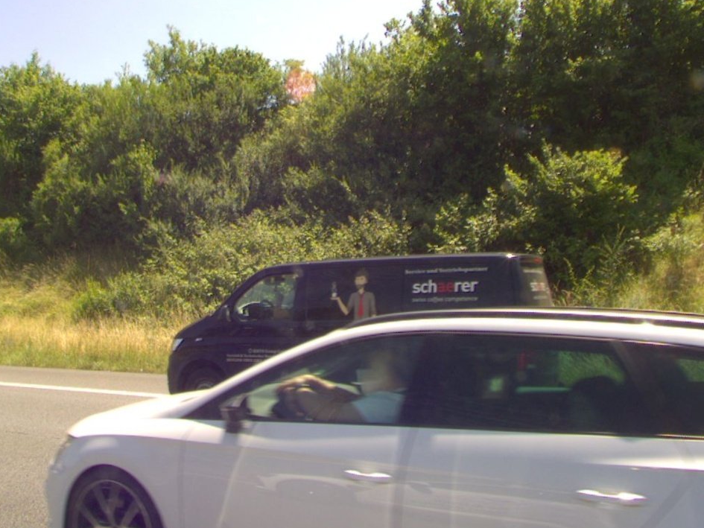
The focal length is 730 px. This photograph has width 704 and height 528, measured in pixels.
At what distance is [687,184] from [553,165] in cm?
445

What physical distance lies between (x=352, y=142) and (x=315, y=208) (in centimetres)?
273

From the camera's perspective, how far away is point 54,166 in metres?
29.6

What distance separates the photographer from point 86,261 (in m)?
26.5

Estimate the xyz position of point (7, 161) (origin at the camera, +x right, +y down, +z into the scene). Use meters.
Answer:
(-15.25, -4.39, 30.68)

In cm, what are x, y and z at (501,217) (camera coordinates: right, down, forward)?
(405, -122, 2139)

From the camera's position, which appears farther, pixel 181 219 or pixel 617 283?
pixel 181 219

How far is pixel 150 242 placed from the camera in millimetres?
25577

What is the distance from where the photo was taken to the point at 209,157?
1063 inches

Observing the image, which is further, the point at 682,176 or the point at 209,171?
the point at 209,171

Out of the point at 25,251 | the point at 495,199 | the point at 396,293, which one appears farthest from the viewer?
the point at 25,251

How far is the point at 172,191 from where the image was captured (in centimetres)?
2570

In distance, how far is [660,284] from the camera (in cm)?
1771

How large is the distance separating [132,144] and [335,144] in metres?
7.72

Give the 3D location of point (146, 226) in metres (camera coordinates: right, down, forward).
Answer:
(-7.49, -1.34, 25.89)

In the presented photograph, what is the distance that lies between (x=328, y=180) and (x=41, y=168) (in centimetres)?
1546

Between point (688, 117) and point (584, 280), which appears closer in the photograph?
point (584, 280)

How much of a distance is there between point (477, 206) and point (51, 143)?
20217 mm

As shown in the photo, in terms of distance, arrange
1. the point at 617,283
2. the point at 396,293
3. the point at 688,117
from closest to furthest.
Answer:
1. the point at 396,293
2. the point at 617,283
3. the point at 688,117

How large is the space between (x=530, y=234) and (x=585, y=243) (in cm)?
121

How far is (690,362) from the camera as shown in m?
2.89

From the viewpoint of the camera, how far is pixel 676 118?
23.2 meters

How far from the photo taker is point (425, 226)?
19642mm
